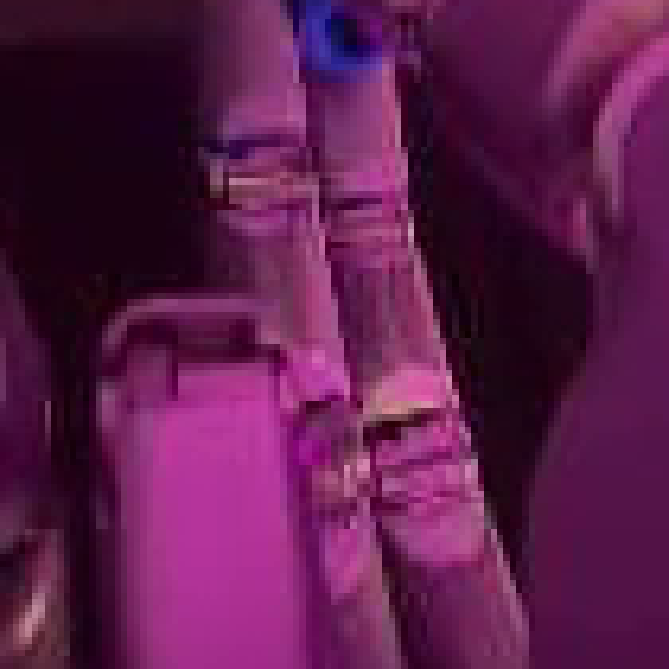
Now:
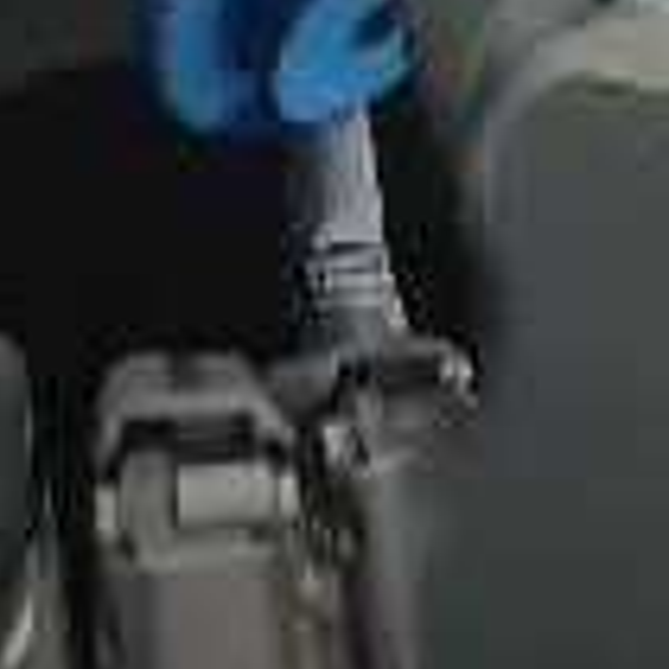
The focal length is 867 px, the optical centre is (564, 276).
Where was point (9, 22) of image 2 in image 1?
out of view
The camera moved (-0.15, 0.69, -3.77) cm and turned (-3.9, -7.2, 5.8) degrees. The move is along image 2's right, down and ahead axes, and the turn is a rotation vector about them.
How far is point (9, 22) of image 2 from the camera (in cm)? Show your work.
In image 1: out of view, so can't triangulate
Depth: about 20.1 cm
